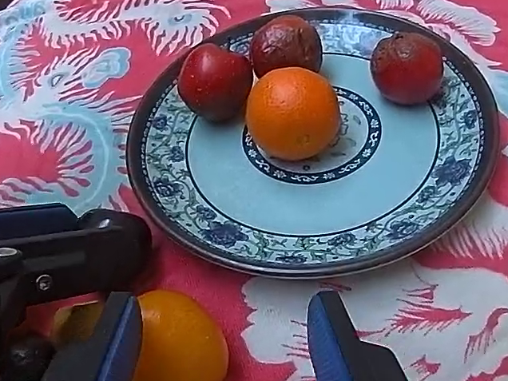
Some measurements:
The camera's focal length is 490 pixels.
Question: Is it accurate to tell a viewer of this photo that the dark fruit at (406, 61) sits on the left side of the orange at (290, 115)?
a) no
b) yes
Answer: a

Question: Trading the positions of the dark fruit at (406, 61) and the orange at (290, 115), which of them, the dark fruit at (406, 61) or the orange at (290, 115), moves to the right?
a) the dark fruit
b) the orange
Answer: b

